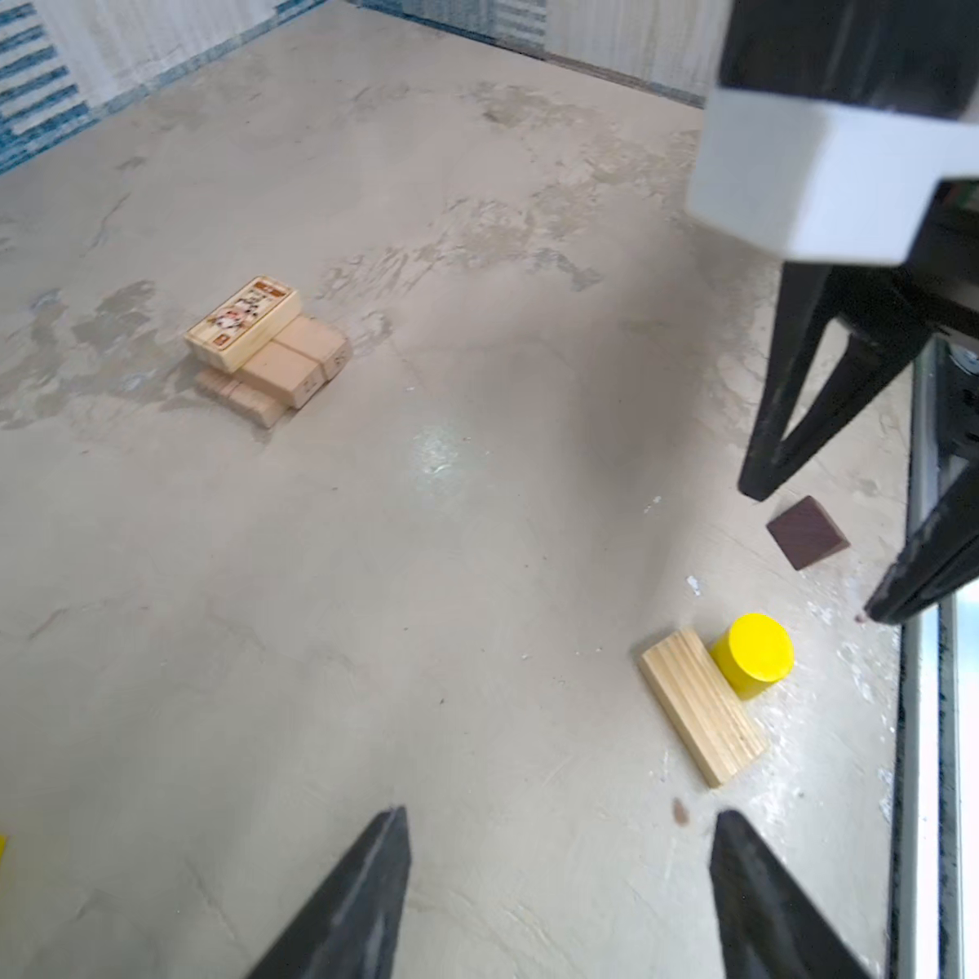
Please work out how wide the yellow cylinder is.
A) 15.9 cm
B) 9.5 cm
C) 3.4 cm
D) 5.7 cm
C
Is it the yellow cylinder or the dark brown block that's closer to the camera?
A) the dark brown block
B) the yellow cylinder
B
